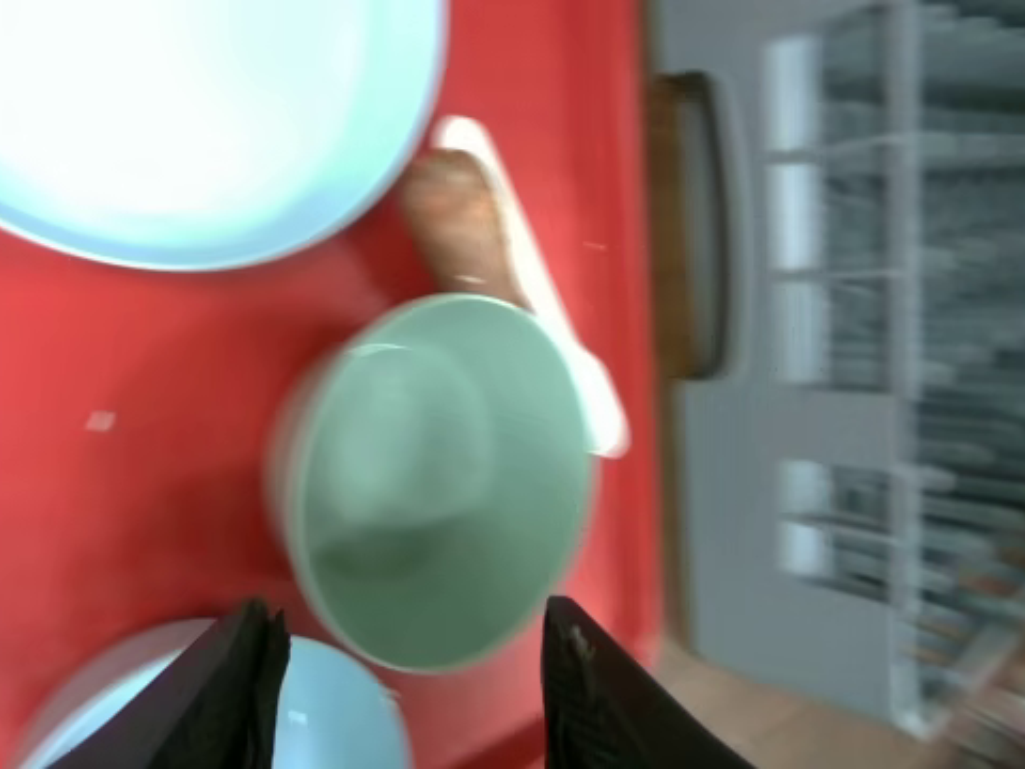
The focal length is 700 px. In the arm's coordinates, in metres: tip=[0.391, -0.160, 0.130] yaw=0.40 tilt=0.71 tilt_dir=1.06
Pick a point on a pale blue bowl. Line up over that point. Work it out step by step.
Pale blue bowl: pixel (171, 135)
Where the gripper would land: (153, 479)
Error right in the picture ≈ 0.005 m
Error up in the picture ≈ 0.102 m
Picture right, in the arm's axes = (cos(yaw), sin(yaw)) = (cos(0.40), sin(0.40)) = (0.921, 0.389)
Picture up, in the arm's axes = (-sin(yaw), cos(yaw)) = (-0.389, 0.921)
Move = error right × picture right + error up × picture up = 0.005 × (0.921, 0.389) + 0.102 × (-0.389, 0.921) = (-0.035, 0.096) m
New position = tip + move = (0.391, -0.160) + (-0.035, 0.096) = (0.356, -0.064) m
Distance to move = √((-0.035)² + 0.096²) = 0.102 m
Lined up before moving (within 0.02 m)? 0.102 ≥ 0.02, so no
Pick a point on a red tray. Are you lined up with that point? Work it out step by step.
Red tray: pixel (20, 532)
Where the gripper would land: (153, 479)
Error right in the picture ≈ -0.036 m
Error up in the picture ≈ -0.012 m
Picture right, in the arm's axes = (cos(yaw), sin(yaw)) = (cos(0.40), sin(0.40)) = (0.921, 0.389)
Picture up, in the arm's axes = (-sin(yaw), cos(yaw)) = (-0.389, 0.921)
Move = error right × picture right + error up × picture up = -0.036 × (0.921, 0.389) + (-0.012) × (-0.389, 0.921) = (-0.028, -0.025) m
New position = tip + move = (0.391, -0.160) + (-0.028, -0.025) = (0.363, -0.185) m
Distance to move = √((-0.028)² + (-0.025)²) = 0.038 m
Lined up (within 0.02 m)? 0.038 ≥ 0.02, so no
